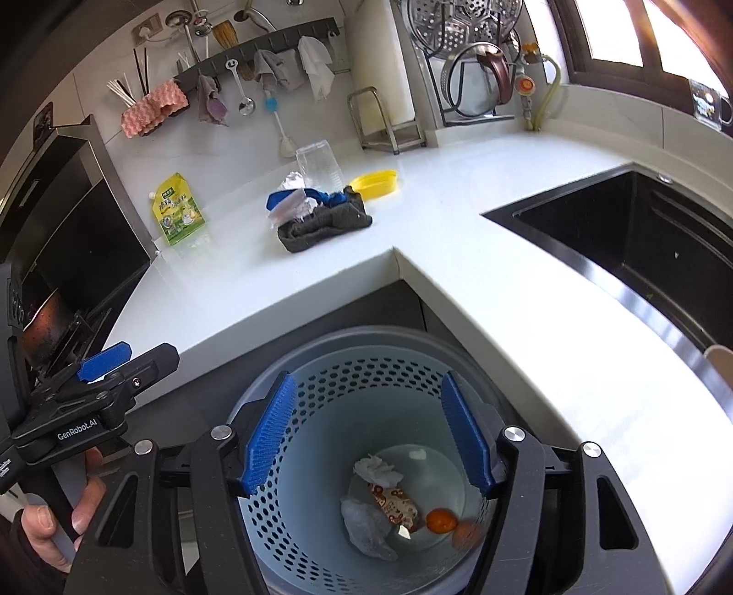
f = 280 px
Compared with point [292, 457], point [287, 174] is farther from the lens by 36.6 centimetres.
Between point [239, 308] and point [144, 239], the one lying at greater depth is point [144, 239].
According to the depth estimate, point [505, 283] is 17.6 centimetres from the camera.
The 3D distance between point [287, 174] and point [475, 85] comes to 52.4 centimetres.
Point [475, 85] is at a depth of 42.9 centimetres.
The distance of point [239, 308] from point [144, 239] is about 62.2 centimetres.
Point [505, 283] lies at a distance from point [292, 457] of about 30.1 centimetres.
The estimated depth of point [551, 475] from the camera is 6.1 centimetres.
